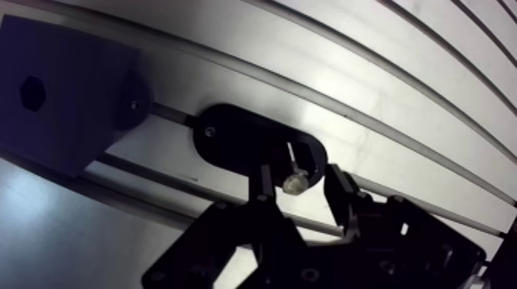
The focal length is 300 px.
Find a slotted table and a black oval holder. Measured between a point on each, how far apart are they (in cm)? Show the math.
Slotted table: at (384, 99), depth ≈ 22.3 cm
Black oval holder: at (231, 134), depth ≈ 20.5 cm
Gap in the image plane ≈ 12.8 cm
Depth gap = 22.3 − 20.5 = 1.8 cm
Straight-line distance = √(gap in the image plane² + depth gap²) = √(12.8² + 1.8²) = 12.9 cm
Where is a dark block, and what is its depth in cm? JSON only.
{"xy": [69, 99], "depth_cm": 13.1}
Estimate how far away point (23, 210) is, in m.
0.202
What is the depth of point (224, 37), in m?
0.197
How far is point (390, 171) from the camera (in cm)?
24.1
